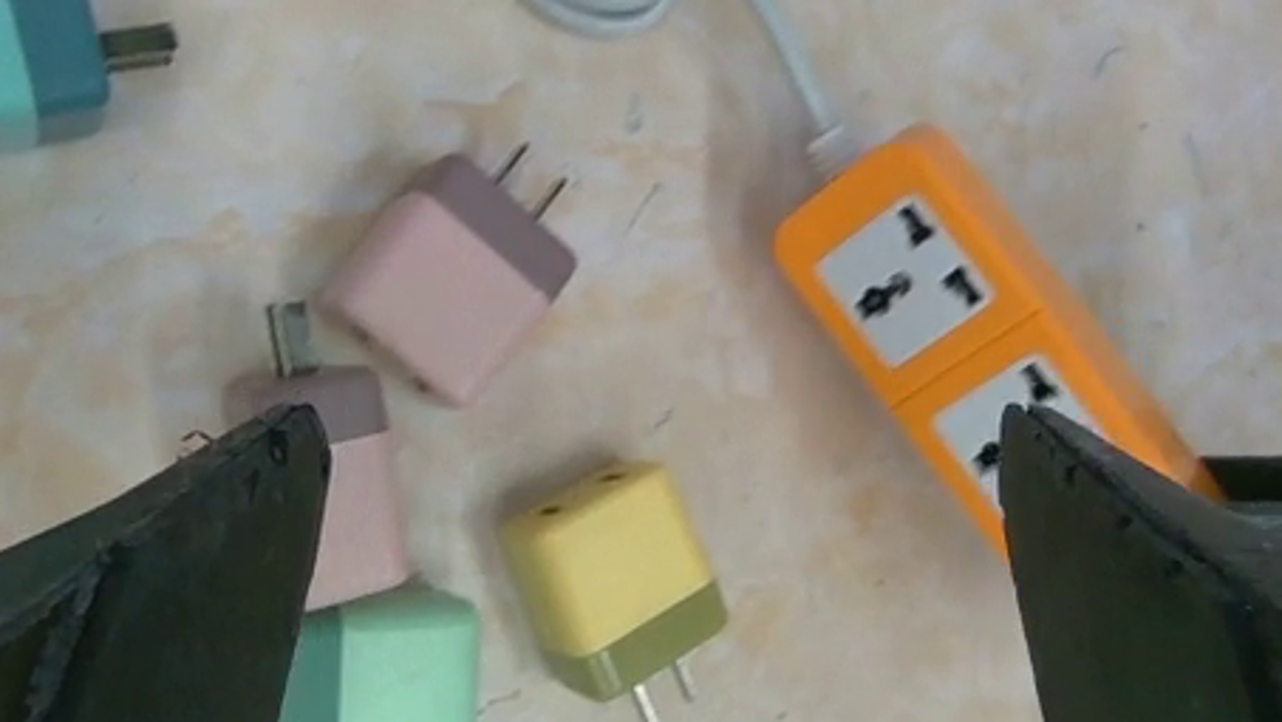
**Question:** Would you say the yellow plug at x=609, y=564 is narrower than 8.8 cm?
**Answer:** Yes.

**Question:** Seen from the wrist camera, is moving the orange plastic power strip toward the yellow plug at x=609, y=564 a move to the right or to the left?
**Answer:** Left.

**Question:** Should the pink plug at x=451, y=278 go down or up in the frame in order to reach the yellow plug at x=609, y=564?
**Answer:** Down.

**Question:** quick one: does the pink plug at x=451, y=278 move right or left to get to the orange plastic power strip?
**Answer:** Right.

**Question:** In image coordinates, must the orange plastic power strip move up or down to reach the yellow plug at x=609, y=564?
**Answer:** Down.

